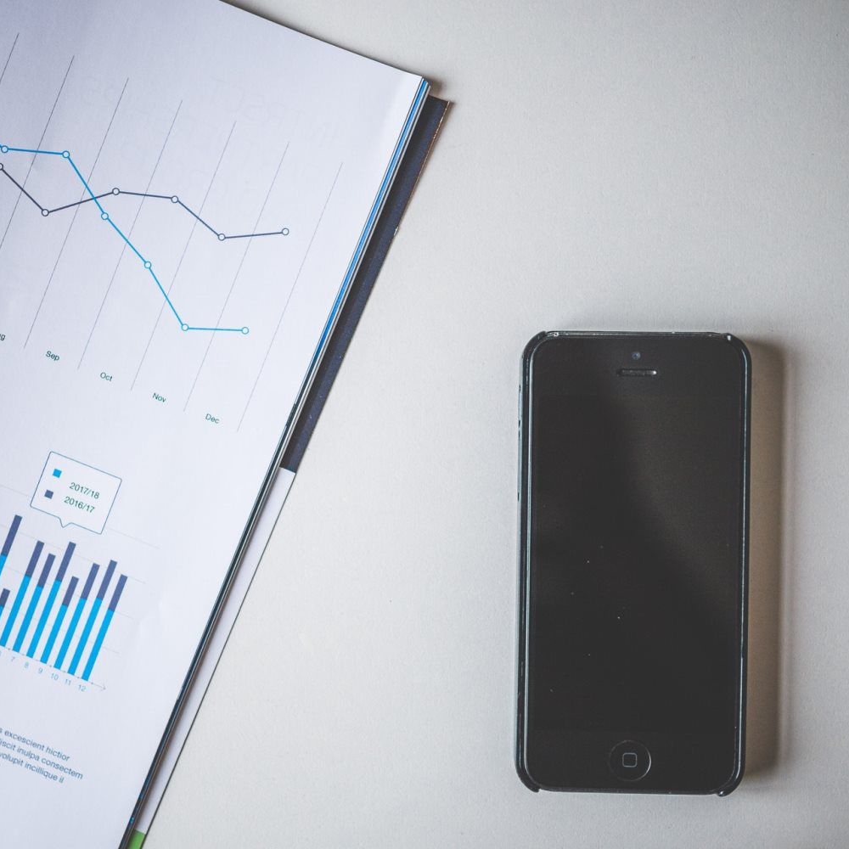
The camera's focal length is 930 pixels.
Input: What's the camera depth reading for the black smartphone?
Output: 25.1 cm
Input: how wide is the black smartphone, more than 10 cm? (yes/no)
Output: No
Input: Longest side of the black smartphone — how long?
Output: 12.3 cm
